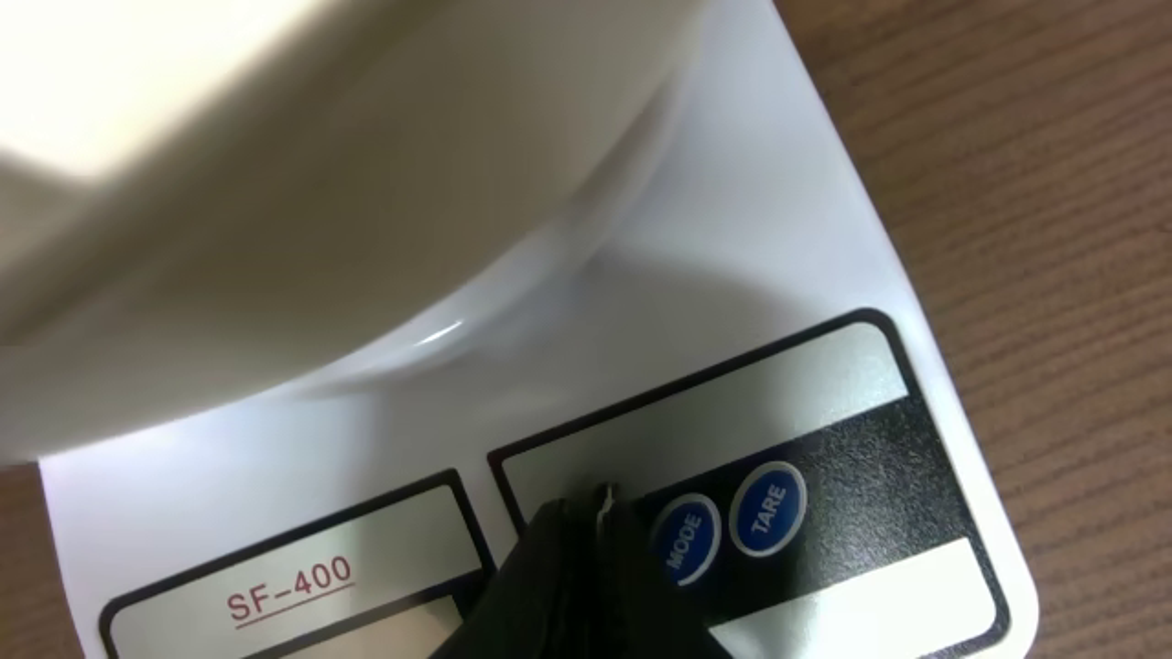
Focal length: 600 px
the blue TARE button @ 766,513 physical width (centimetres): 1.1
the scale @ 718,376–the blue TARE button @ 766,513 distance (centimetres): 2.3
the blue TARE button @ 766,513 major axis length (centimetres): 1.5
